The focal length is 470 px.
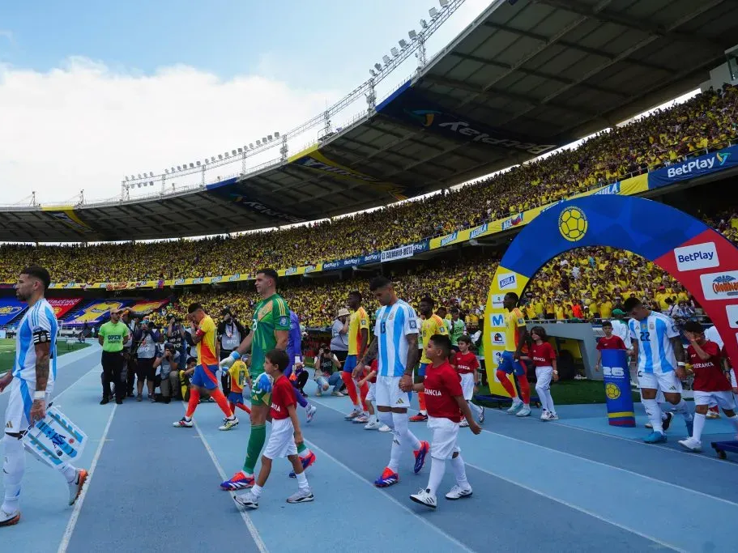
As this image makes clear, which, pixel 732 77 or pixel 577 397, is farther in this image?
pixel 732 77

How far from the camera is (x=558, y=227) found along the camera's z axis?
8.34 meters

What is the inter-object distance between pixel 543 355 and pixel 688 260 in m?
2.79

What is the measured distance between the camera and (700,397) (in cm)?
585

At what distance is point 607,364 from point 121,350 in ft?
30.5

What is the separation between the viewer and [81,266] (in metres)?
47.8

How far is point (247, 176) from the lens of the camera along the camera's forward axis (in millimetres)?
33478

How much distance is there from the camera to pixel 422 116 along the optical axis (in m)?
23.0

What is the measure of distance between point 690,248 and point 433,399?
13.6ft

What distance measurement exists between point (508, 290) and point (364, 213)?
2800 centimetres

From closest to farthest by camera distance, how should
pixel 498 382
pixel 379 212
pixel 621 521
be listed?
pixel 621 521, pixel 498 382, pixel 379 212

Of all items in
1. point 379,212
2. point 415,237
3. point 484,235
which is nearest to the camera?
point 484,235

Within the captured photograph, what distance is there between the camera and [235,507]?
164 inches

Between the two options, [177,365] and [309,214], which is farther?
[309,214]

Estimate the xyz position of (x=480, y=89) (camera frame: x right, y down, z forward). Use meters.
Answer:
(4.90, -8.19, 20.76)

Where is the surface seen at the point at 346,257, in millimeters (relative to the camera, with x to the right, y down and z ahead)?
(-1603, -1326, 33720)

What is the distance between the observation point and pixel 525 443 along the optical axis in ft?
21.2

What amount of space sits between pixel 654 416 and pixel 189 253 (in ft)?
149

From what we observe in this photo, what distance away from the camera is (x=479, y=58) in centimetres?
1889

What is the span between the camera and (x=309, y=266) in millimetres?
36005

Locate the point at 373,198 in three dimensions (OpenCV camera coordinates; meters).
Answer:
(0.31, -5.79, 35.31)

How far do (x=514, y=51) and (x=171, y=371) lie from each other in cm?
1667
